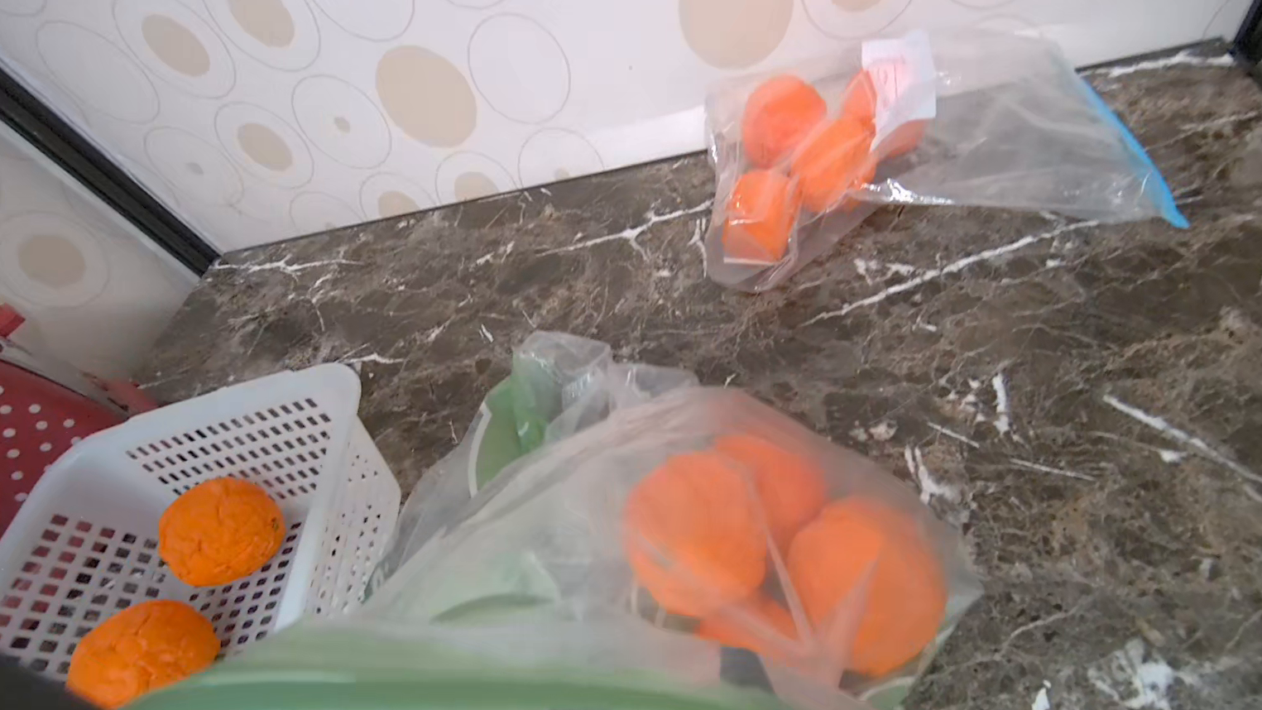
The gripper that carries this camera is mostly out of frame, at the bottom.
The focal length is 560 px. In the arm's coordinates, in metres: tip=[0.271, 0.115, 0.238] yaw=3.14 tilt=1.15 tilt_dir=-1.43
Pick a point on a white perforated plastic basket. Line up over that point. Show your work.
White perforated plastic basket: at (258, 405)
Going straight down, the gripper lands at: (668, 683)
Offset right in the picture ≈ -0.333 m
Offset up in the picture ≈ 0.196 m
Picture right, in the arm's axes = (cos(yaw), sin(yaw)) = (cos(3.14), sin(3.14)) = (-1.000, 0.002)
Picture up, in the arm's axes = (-sin(yaw), cos(yaw)) = (-0.002, -1.000)
Move = offset right × picture right + offset up × picture up = -0.333 × (-1.000, 0.002) + 0.196 × (-0.002, -1.000) = (0.333, -0.197) m
Goal = tip + move = (0.271, 0.115) + (0.333, -0.197) = (0.604, -0.082) m
Length of the move = √(0.333² + (-0.197)²) = 0.387 m
Lined up before the move (within 0.02 m)? 0.387 ≥ 0.02, so no
